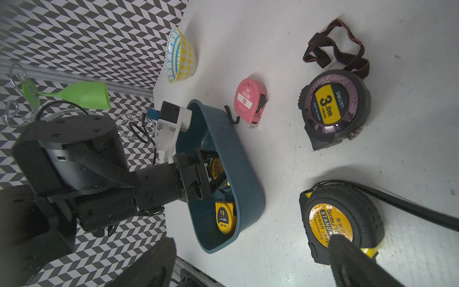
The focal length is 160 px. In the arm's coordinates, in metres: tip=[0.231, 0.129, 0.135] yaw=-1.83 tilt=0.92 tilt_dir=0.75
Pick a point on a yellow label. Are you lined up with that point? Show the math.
Yellow label: at (329, 222)
Where the gripper would land if lowered straight down: (315, 203)
Offset right in the picture ≈ 0.012 m
Offset up in the picture ≈ -0.013 m
Picture right, in the arm's axes = (cos(yaw), sin(yaw)) = (cos(-1.83), sin(-1.83)) = (-0.256, -0.967)
Picture up, in the arm's axes = (-sin(yaw), cos(yaw)) = (0.967, -0.256)
Move = offset right · picture right + offset up · picture up = 0.012 · (-0.256, -0.967) + (-0.013) · (0.967, -0.256) = (-0.016, -0.008) m
Target = tip + move = (0.231, 0.129) + (-0.016, -0.008) = (0.215, 0.121) m
Length of the move = √((-0.016)² + (-0.008)²) = 0.018 m
Lined up (within 0.02 m)? 0.018 < 0.02, so yes
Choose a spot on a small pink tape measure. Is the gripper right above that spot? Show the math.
Small pink tape measure: at (251, 99)
Where the gripper would land if lowered straight down: (315, 203)
Offset right in the picture ≈ -0.100 m
Offset up in the picture ≈ 0.116 m
Picture right, in the arm's axes = (cos(yaw), sin(yaw)) = (cos(-1.83), sin(-1.83)) = (-0.256, -0.967)
Picture up, in the arm's axes = (-sin(yaw), cos(yaw)) = (0.967, -0.256)
Move = offset right · picture right + offset up · picture up = -0.100 · (-0.256, -0.967) + 0.116 · (0.967, -0.256) = (0.138, 0.067) m
Target = tip + move = (0.231, 0.129) + (0.138, 0.067) = (0.369, 0.196) m
Length of the move = √(0.138² + 0.067²) = 0.153 m
Lined up (within 0.02 m)? 0.153 ≥ 0.02, so no
